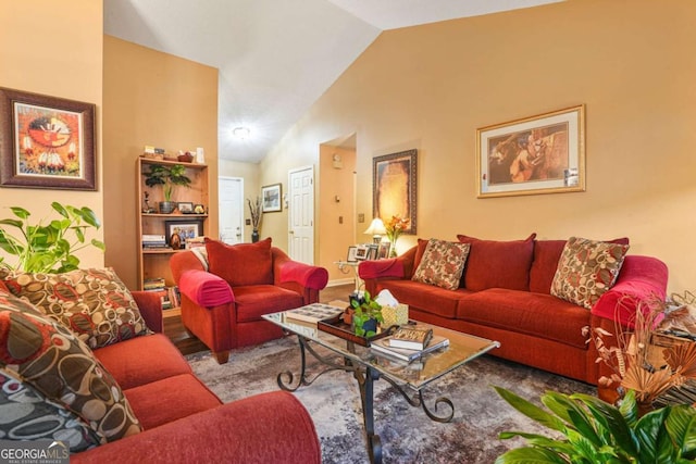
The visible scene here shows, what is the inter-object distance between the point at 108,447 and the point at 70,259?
1.88 m

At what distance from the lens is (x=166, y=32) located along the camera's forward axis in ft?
11.6

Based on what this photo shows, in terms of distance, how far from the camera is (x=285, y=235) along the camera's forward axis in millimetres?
6230

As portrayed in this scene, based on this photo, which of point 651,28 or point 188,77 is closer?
point 651,28

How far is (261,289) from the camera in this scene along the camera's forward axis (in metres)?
2.81

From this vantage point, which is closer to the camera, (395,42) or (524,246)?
(524,246)

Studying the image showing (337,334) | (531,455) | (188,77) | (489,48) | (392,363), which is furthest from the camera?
(188,77)

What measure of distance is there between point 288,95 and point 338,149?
1127 millimetres

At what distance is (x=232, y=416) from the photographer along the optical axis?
73 cm

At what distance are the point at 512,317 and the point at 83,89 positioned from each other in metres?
3.61

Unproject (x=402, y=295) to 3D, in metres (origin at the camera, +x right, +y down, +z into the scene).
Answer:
(0.48, 0.55, 2.95)

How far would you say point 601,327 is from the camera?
1821mm

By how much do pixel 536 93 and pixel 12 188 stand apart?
424 cm

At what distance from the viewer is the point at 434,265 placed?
9.96 feet

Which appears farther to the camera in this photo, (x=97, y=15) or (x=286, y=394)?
(x=97, y=15)

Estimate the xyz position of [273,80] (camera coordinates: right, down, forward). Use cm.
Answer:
(-102, -207, 458)

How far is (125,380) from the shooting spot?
4.14 feet

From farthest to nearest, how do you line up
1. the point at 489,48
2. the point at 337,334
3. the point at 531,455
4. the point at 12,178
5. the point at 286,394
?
the point at 489,48 > the point at 12,178 > the point at 337,334 > the point at 286,394 > the point at 531,455

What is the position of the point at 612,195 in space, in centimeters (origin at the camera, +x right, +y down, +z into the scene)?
(207, -29, 262)

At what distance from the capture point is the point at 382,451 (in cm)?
144

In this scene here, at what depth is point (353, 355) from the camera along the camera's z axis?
1.50 m

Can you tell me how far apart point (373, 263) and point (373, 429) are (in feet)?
6.10

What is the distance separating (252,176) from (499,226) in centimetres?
510
